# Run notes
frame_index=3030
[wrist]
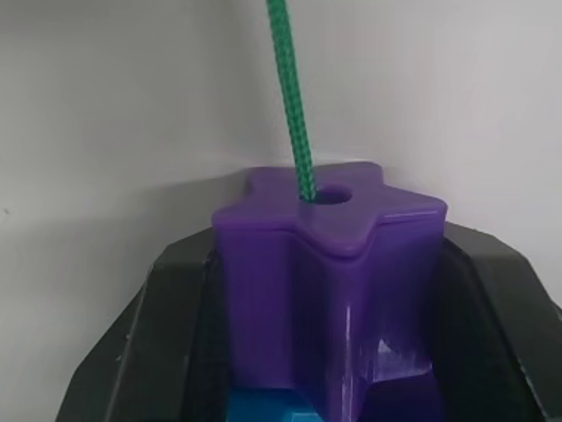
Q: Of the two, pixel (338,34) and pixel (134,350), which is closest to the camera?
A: pixel (134,350)
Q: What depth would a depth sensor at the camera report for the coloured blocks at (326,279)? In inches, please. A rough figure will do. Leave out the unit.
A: 3
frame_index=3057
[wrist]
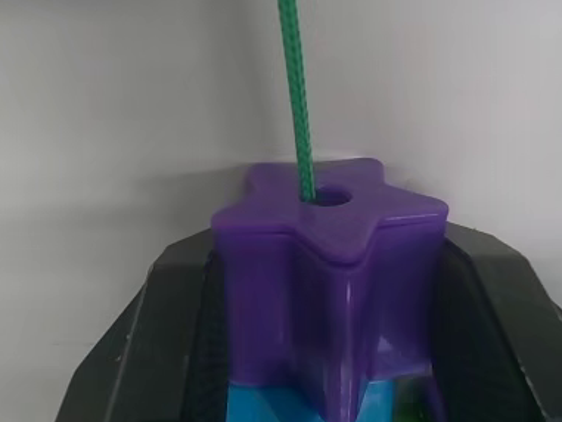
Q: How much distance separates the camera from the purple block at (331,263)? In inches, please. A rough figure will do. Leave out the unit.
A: 3
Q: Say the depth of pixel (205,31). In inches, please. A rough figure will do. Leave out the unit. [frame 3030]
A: 3
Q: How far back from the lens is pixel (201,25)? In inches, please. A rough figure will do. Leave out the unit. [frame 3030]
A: 3
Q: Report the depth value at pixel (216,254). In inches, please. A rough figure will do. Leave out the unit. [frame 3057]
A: 3
